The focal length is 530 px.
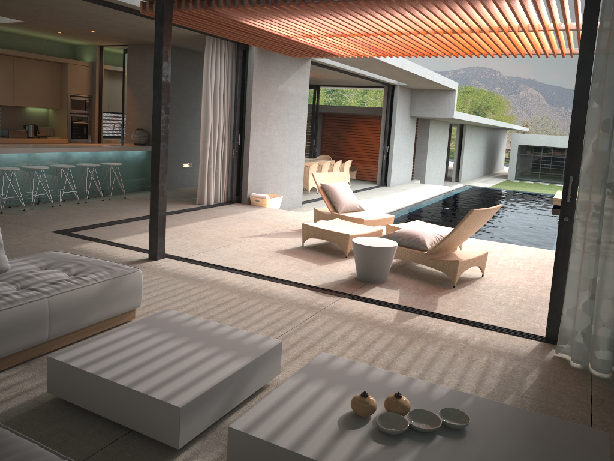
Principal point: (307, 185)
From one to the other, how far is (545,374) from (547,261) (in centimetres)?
367

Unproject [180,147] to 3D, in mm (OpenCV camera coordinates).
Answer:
(-2694, -823, 11310)

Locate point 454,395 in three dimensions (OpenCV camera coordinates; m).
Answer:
(0.73, 1.04, 2.62)

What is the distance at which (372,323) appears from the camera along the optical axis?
13.8 feet

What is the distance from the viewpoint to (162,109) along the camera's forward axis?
17.9 ft

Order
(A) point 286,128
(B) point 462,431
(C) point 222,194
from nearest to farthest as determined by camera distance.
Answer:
1. (B) point 462,431
2. (C) point 222,194
3. (A) point 286,128

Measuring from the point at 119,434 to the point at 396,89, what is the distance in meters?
15.4

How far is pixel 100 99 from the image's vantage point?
38.2 feet

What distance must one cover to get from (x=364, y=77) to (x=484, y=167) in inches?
808

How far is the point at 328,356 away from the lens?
298cm

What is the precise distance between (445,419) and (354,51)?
717 cm

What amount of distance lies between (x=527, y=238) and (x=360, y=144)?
12.9 m

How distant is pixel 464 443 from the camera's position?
7.28 feet

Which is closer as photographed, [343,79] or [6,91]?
[6,91]

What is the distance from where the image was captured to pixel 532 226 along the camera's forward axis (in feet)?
37.1

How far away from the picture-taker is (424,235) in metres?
5.81

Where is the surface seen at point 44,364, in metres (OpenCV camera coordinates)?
(-1.59, 1.08, 3.19)

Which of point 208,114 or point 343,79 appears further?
point 343,79

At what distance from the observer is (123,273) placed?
3.80m

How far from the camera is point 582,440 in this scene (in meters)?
2.29

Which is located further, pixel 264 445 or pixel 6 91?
pixel 6 91

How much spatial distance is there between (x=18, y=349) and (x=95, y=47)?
967 cm

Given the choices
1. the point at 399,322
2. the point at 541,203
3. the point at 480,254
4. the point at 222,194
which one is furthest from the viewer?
the point at 541,203
